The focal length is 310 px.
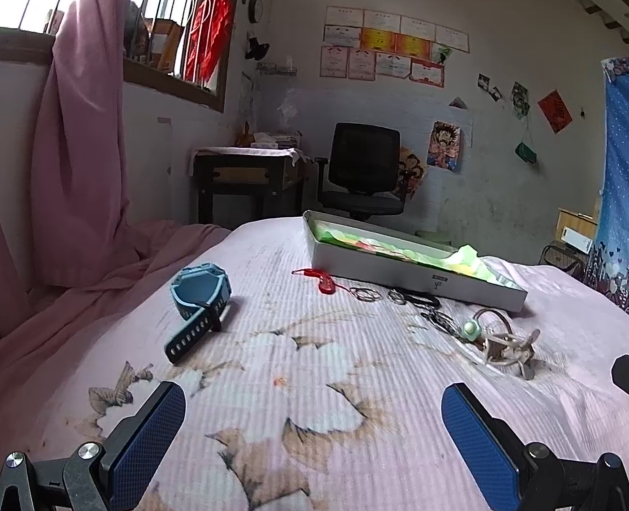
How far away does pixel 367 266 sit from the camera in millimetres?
362

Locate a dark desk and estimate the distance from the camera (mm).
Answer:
(244, 182), 1196 mm

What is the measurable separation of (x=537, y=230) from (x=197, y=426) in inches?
115.73

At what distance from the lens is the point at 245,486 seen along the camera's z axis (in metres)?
0.117

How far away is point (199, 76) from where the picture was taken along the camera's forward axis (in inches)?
47.32

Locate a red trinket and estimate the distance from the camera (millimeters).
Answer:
[325,281], 333 millimeters

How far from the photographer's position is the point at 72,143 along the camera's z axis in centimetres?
42.7

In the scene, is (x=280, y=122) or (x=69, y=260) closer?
(x=69, y=260)

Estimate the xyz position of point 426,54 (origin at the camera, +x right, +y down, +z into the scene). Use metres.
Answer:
(0.853, -1.609, 1.938)

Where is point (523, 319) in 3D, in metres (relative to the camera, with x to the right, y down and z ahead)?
(0.330, 0.089, 0.400)

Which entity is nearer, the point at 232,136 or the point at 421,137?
the point at 232,136

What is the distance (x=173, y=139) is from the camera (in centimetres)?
99.3

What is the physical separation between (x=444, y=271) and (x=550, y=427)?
250 mm

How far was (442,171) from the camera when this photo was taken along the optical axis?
2.209 meters

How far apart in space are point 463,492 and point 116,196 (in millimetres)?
715

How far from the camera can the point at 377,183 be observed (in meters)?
2.014

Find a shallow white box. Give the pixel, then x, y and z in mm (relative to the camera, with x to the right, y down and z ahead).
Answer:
[399,275], at (104, 24, 368)

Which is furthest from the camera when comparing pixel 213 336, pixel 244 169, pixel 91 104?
pixel 244 169

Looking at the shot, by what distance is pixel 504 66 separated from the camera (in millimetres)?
1873

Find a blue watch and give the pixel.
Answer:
[199,298]

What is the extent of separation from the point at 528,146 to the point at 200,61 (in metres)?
2.467
